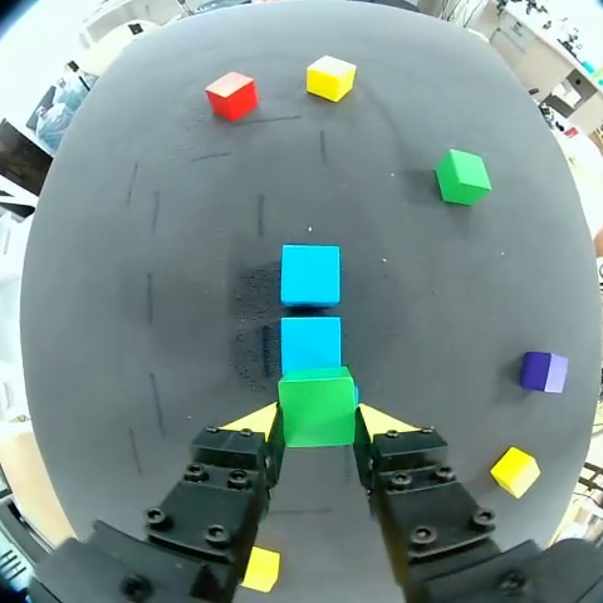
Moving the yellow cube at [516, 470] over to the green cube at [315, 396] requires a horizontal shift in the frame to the left.
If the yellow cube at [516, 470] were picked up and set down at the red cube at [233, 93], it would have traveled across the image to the left.
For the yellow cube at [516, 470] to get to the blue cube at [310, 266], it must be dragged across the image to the left.
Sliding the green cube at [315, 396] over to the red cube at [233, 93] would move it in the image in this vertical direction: up.
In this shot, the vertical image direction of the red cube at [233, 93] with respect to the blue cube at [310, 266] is up.
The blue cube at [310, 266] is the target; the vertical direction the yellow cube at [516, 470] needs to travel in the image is up.
